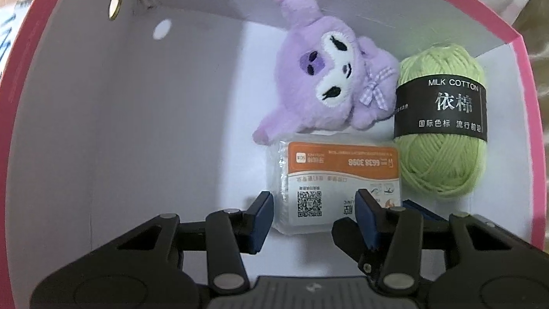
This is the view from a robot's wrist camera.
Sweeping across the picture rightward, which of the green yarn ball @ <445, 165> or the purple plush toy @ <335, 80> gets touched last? the green yarn ball
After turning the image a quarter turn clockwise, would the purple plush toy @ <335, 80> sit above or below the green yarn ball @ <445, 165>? above
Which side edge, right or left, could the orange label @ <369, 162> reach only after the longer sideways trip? left
